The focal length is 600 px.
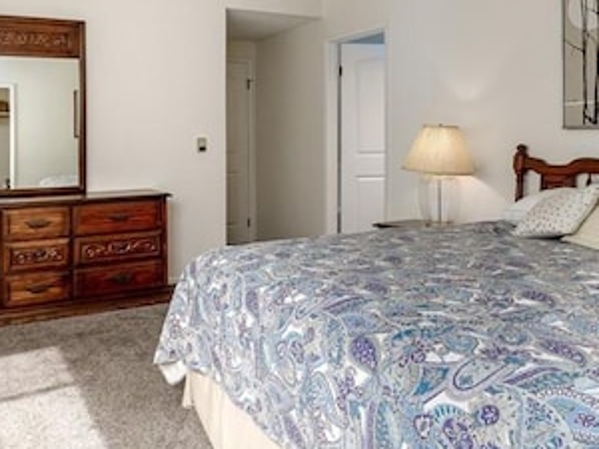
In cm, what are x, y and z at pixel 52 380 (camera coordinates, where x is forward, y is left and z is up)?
(289, 120, -74)

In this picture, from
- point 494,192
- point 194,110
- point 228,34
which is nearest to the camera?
point 494,192

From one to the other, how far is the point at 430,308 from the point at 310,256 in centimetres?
71

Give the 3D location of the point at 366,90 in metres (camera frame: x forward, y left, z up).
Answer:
(5.32, -0.58, 1.20)

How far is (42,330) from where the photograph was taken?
11.8 feet

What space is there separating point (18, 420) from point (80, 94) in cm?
242

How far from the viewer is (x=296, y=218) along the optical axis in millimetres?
5671

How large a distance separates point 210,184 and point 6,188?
1.59 metres

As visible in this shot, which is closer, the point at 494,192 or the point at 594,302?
the point at 594,302

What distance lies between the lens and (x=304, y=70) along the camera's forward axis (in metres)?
5.43

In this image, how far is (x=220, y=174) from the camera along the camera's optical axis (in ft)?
16.1

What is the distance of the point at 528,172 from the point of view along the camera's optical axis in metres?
3.51

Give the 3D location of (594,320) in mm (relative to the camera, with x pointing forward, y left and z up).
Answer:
(1612, -711, -223)

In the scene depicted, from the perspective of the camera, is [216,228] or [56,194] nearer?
[56,194]

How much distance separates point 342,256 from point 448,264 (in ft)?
1.23

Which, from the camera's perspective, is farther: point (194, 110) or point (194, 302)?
point (194, 110)

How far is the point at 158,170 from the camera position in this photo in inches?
182

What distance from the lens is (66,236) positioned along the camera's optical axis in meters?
3.87

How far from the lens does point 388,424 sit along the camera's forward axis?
140 cm

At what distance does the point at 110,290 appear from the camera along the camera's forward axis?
409 cm

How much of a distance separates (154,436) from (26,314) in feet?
5.82

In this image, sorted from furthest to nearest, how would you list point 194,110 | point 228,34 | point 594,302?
1. point 228,34
2. point 194,110
3. point 594,302

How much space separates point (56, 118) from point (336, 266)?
9.16 ft
